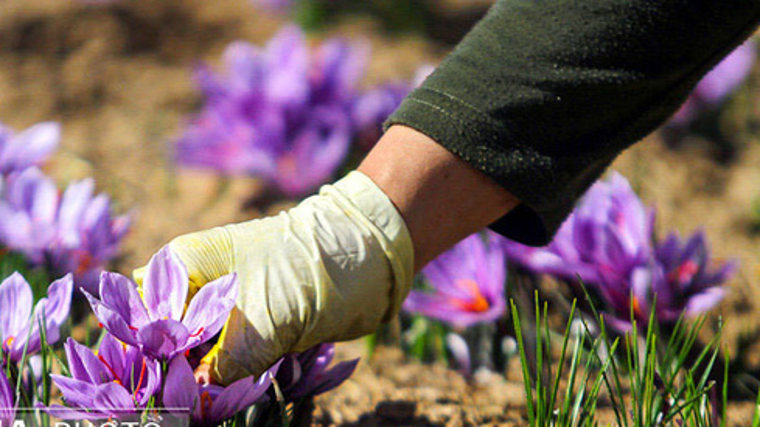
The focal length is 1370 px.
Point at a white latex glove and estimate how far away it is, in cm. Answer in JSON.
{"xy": [302, 275], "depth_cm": 63.2}
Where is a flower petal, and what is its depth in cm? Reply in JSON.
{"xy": [13, 309], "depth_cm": 62.0}
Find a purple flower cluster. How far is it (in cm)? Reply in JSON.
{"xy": [120, 356], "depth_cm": 58.4}
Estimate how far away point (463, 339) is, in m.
0.784
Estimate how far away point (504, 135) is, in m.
0.628
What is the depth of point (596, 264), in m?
0.741
